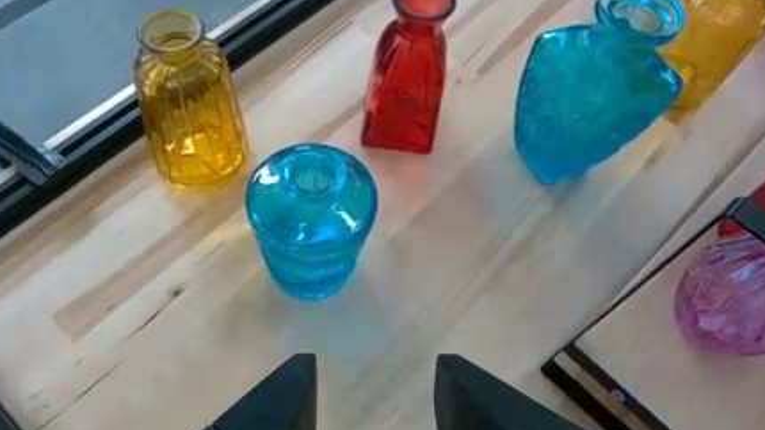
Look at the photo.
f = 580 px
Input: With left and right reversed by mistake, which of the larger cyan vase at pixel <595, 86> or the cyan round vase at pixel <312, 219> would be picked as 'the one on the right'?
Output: the cyan round vase
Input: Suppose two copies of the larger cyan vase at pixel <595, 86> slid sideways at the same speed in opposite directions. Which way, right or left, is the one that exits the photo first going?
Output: right
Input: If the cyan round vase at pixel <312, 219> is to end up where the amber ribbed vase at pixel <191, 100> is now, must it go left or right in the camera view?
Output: left
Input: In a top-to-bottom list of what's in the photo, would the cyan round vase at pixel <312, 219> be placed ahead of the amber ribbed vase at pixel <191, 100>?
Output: no
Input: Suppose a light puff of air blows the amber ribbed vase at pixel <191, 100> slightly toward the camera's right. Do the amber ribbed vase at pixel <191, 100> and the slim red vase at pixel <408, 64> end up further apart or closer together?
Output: closer together
